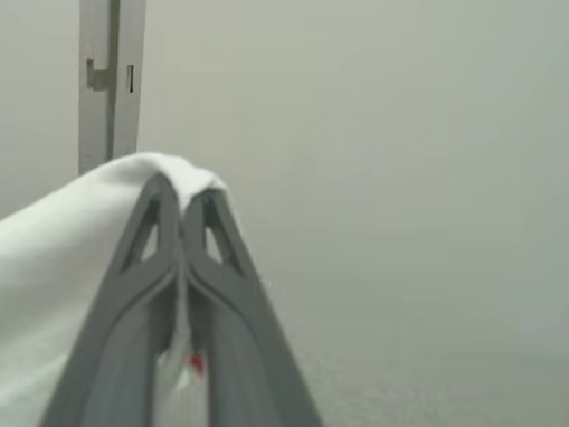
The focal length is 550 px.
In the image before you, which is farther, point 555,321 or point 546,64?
point 555,321

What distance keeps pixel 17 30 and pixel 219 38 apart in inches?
10.09

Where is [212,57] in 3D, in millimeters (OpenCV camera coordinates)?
(-84, -188, 654)

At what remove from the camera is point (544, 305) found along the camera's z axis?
2.642ft

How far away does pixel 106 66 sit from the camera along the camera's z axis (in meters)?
0.652

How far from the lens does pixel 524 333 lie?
0.815m

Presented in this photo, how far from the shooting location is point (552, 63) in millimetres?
683

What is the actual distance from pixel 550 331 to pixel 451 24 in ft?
1.389

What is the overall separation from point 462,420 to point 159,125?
457 mm

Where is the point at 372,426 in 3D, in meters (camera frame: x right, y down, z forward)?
(0.051, 0.129, 0.373)

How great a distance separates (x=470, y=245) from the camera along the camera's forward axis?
0.766 meters

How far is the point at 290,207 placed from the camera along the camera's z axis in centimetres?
73.5

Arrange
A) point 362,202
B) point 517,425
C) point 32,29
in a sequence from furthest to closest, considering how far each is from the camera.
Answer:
point 362,202
point 32,29
point 517,425

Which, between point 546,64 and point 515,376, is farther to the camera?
point 546,64

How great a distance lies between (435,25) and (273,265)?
356mm

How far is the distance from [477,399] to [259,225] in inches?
14.56

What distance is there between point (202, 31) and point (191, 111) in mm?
99

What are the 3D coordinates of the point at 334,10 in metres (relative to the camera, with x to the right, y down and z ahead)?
(0.059, -0.234, 0.643)

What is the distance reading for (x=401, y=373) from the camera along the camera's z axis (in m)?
0.435

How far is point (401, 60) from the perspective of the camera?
0.671m

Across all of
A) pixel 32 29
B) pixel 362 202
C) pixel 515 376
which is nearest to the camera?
pixel 515 376

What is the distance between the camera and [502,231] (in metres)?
0.762

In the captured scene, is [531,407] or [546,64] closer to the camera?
[531,407]
